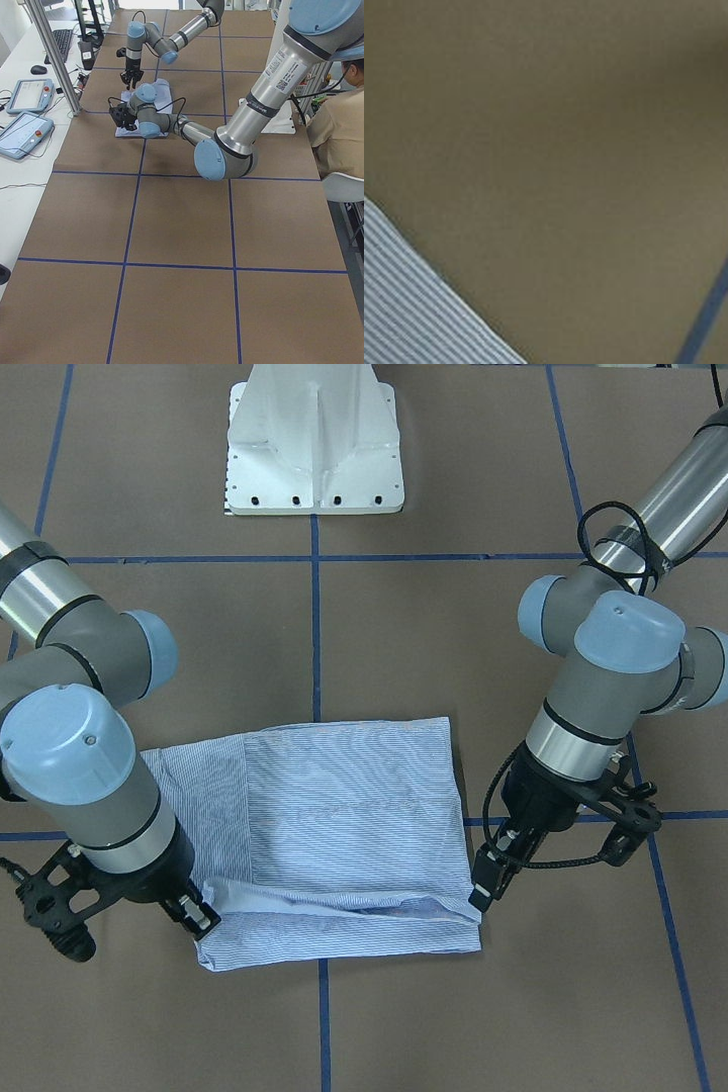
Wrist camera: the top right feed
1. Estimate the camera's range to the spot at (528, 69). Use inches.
About 11.6 inches
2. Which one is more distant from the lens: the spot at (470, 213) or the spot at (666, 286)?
The spot at (666, 286)
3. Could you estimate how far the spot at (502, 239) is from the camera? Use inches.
About 11.0 inches
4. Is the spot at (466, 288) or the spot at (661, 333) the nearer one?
The spot at (466, 288)
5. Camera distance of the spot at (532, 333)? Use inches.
About 11.2 inches
